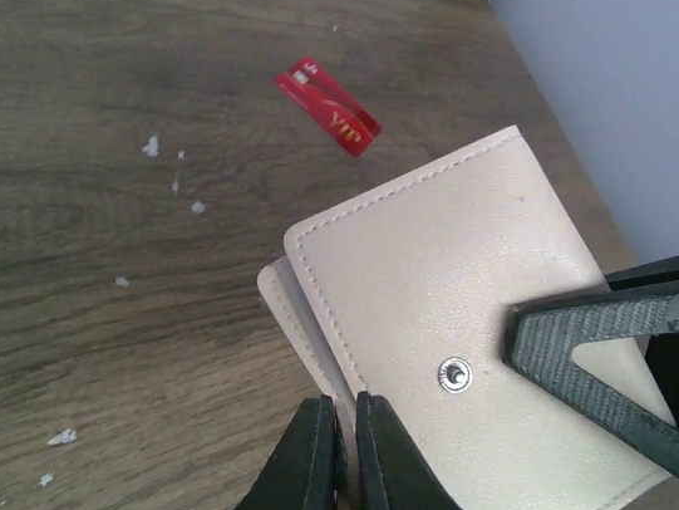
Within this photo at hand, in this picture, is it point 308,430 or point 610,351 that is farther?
point 610,351

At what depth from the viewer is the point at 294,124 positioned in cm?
35.6

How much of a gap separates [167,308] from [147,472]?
0.078 m

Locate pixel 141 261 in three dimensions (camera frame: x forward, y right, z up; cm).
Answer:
(25.6, -10.3, -0.4)

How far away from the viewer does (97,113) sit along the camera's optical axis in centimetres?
27.9

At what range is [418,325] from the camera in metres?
0.126

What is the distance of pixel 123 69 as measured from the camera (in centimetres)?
30.0

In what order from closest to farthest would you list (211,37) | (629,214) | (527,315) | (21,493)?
(527,315), (21,493), (211,37), (629,214)

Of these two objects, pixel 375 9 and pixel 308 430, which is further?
pixel 375 9

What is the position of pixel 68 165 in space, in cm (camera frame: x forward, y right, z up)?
(25.7, -14.3, 4.7)

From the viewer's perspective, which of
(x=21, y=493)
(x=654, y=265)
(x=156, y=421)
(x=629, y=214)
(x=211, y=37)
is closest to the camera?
(x=654, y=265)

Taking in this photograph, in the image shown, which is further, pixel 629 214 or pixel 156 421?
pixel 629 214

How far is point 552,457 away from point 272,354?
0.174 metres

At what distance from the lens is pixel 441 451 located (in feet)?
0.405

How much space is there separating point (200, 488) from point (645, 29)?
2.125ft

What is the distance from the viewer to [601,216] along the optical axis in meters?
0.549

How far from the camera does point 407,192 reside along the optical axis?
128mm

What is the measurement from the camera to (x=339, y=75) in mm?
409

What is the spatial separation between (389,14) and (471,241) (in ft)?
1.445

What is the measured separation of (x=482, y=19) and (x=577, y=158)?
211 mm

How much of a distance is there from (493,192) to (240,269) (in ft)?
0.609

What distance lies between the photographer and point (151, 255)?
0.260 metres

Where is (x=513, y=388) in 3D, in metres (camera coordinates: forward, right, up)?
(0.127, 0.045, -0.034)
